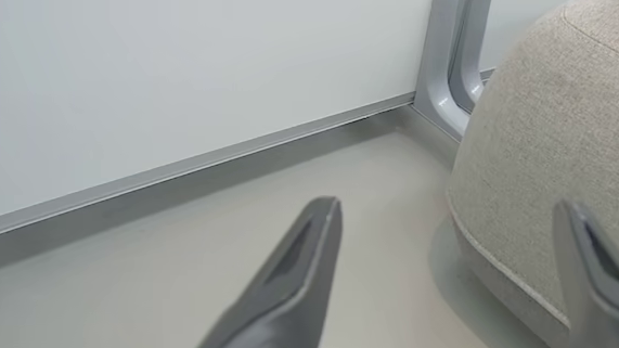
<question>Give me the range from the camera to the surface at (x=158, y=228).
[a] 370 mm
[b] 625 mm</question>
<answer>b</answer>
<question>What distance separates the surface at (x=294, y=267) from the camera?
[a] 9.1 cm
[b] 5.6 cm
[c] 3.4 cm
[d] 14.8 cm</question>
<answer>a</answer>
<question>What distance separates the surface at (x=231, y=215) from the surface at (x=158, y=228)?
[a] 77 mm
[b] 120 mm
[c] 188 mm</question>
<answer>a</answer>
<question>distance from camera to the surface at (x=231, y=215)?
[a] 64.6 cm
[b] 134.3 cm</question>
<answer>a</answer>
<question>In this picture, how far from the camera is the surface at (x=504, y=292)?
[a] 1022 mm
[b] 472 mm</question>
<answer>b</answer>
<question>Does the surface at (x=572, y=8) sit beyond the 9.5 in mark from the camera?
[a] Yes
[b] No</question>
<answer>a</answer>
